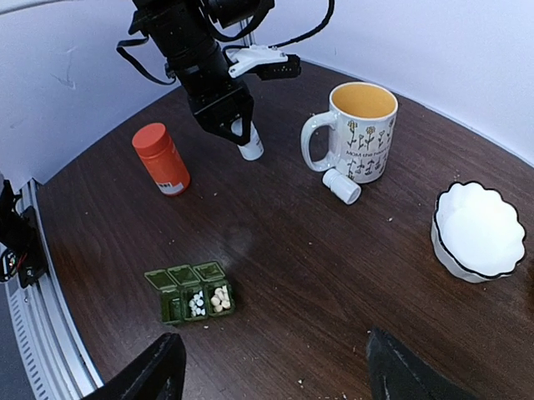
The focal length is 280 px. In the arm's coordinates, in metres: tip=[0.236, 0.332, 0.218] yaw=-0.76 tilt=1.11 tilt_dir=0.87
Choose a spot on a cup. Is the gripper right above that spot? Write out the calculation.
Cup: at (359, 104)
Spot straight below the gripper: (299, 378)
Offset right in the picture: about 0.108 m
Offset up in the picture: about 0.316 m
Picture right, in the arm's axes = (cos(yaw), sin(yaw)) = (cos(-0.76), sin(-0.76)) = (0.725, -0.689)
Picture up, in the arm's axes = (-sin(yaw), cos(yaw)) = (0.689, 0.725)
Move = offset right * picture right + offset up * picture up = 0.108 * (0.725, -0.689) + 0.316 * (0.689, 0.725) = (0.296, 0.155) m
Target = tip + move = (0.236, 0.332) + (0.296, 0.155) = (0.532, 0.487) m
Distance to move = sqrt(0.296^2 + 0.155^2) = 0.334 m
Lined up (within 0.02 m)? 0.334 >= 0.02, so no
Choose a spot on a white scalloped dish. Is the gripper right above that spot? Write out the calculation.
White scalloped dish: at (477, 229)
Spot straight below the gripper: (299, 378)
Offset right in the picture: about 0.254 m
Offset up in the picture: about 0.146 m
Picture right, in the arm's axes = (cos(yaw), sin(yaw)) = (cos(-0.76), sin(-0.76)) = (0.725, -0.689)
Picture up, in the arm's axes = (-sin(yaw), cos(yaw)) = (0.689, 0.725)
Move = offset right * picture right + offset up * picture up = 0.254 * (0.725, -0.689) + 0.146 * (0.689, 0.725) = (0.285, -0.069) m
Target = tip + move = (0.236, 0.332) + (0.285, -0.069) = (0.521, 0.263) m
Distance to move = sqrt(0.285^2 + (-0.069)^2) = 0.293 m
Lined up (within 0.02 m)? 0.293 >= 0.02, so no
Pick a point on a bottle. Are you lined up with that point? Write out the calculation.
Bottle: at (153, 143)
Spot straight below the gripper: (299, 378)
Offset right in the picture: about -0.167 m
Offset up in the picture: about 0.259 m
Picture right, in the arm's axes = (cos(yaw), sin(yaw)) = (cos(-0.76), sin(-0.76)) = (0.725, -0.689)
Picture up, in the arm's axes = (-sin(yaw), cos(yaw)) = (0.689, 0.725)
Move = offset right * picture right + offset up * picture up = -0.167 * (0.725, -0.689) + 0.259 * (0.689, 0.725) = (0.057, 0.303) m
Target = tip + move = (0.236, 0.332) + (0.057, 0.303) = (0.293, 0.635) m
Distance to move = sqrt(0.057^2 + 0.303^2) = 0.308 m
Lined up (within 0.02 m)? 0.308 >= 0.02, so no
